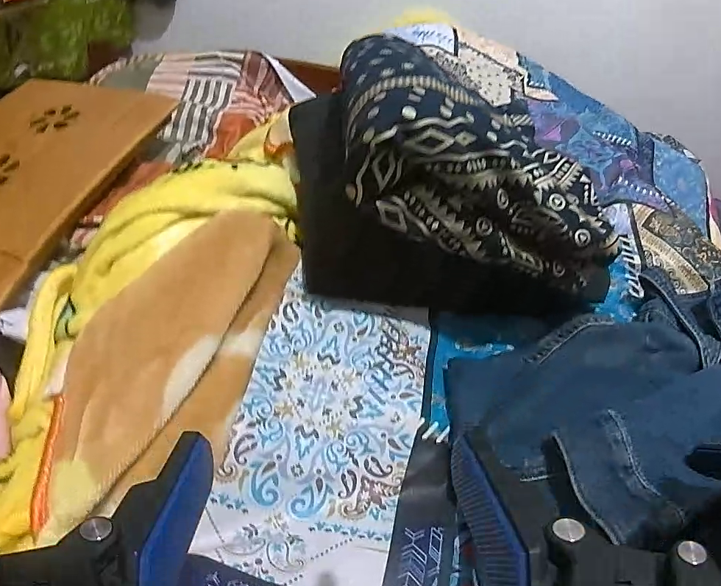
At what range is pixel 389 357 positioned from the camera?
0.305 m

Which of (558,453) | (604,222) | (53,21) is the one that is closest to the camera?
(558,453)

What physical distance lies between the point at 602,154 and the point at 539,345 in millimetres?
347

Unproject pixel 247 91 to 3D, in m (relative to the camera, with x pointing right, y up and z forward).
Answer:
(-0.218, 0.403, 0.817)

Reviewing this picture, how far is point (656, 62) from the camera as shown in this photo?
117.6 centimetres

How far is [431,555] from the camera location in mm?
221

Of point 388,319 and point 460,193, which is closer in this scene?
point 460,193

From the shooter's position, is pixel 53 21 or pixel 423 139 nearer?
pixel 423 139

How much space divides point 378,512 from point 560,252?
0.664 ft

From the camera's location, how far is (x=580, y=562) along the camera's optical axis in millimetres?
61

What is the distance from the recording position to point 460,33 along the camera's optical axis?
2.114 ft

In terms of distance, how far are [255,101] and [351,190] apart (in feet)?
2.203

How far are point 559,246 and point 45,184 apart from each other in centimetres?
51.9

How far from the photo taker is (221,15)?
4.131 feet

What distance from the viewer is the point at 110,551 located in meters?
0.060

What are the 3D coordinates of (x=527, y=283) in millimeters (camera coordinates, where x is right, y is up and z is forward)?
(119, 8, 307)

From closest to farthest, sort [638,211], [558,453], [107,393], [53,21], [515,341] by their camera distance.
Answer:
[107,393] → [558,453] → [515,341] → [638,211] → [53,21]

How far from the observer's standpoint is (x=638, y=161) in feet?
2.156

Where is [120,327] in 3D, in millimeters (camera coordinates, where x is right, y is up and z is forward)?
(-144, -19, 244)

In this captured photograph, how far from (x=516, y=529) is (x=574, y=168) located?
326 mm

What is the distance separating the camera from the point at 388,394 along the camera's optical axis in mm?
287

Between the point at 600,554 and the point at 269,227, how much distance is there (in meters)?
0.293

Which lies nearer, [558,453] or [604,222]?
[558,453]
